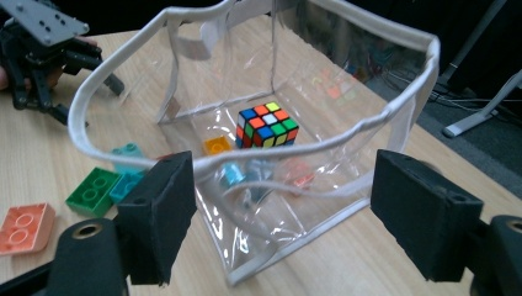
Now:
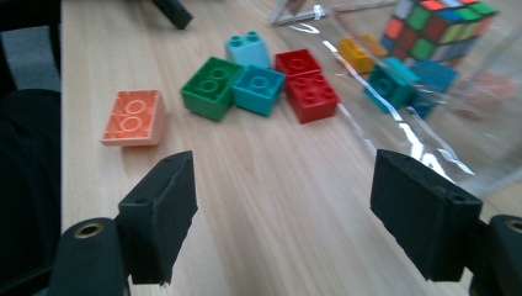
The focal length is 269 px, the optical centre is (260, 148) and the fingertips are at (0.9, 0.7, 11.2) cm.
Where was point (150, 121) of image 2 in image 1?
[35, 232]
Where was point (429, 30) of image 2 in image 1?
[255, 139]
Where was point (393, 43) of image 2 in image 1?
[241, 143]
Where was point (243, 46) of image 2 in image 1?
[122, 155]
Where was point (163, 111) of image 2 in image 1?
[51, 217]
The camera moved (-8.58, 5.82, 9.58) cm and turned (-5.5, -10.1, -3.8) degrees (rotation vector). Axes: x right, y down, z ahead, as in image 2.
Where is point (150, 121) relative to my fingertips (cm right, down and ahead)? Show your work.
In image 1: (35, 232)
Lens distortion: small
Without the rotation = (35, 232) rotated by (5.5, 10.1, 3.8) degrees = (106, 185)
Parallax in y = 185 - 121 = 64 px
Pixels from centre = 185 - 148 = 37 px
Depth = (focal length * move down - pixels from centre * move ahead) / parallax = (269 * 5.82 - 37 * 9.58) / 64 = (1565.58 - 354.46) / 64 = 1211.12 / 64 = 18.9 cm
Right of the camera = (x - centre x) * depth / focal length = (150 - 260) * 18.9 / 269 = -7.7 cm
Down from the camera = (y - centre y) * depth / focal length = (121 - 148) * 18.9 / 269 = -1.9 cm
Offset = (right, down, depth) - fingertips = (-7.7, -1.9, 18.9) - (0.9, 0.7, 11.2) = (-8.6, -2.6, 7.7) cm
Between the fingers? no
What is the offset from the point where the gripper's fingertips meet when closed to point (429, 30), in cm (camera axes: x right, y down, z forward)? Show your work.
In image 1: (255, 139)
Lens distortion: small
Without the rotation = (255, 139) rotated by (5.5, 10.1, 3.8) degrees = (304, 114)
Parallax in x = 304 - 429 = -125 px
Pixels from centre = 304 - 260 = 44 px
Depth = (focal length * move right - pixels from centre * move ahead) / parallax = (269 * (-8.58) - 44 * 9.58) / (-125) = (-2308.02 - 421.52) / (-125) = -2729.54 / (-125) = 21.8 cm
Right of the camera ≈ 13.8 cm
Down from the camera ≈ -9.7 cm
Offset = (right, down, depth) - fingertips = (13.8, -9.7, 21.8) - (0.9, 0.7, 11.2) = (12.9, -10.4, 10.6) cm
Between the fingers? no
